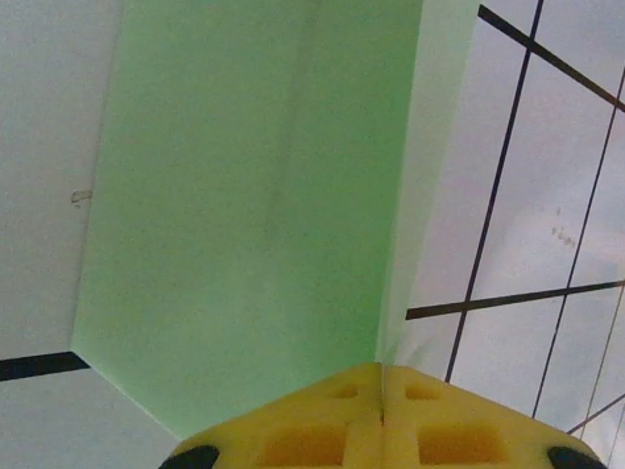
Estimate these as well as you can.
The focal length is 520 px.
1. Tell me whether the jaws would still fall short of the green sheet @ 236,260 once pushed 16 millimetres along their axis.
yep
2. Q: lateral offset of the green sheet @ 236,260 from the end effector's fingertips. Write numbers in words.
thirty-two millimetres to the left
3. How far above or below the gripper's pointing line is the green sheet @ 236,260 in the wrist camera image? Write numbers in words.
eight millimetres up
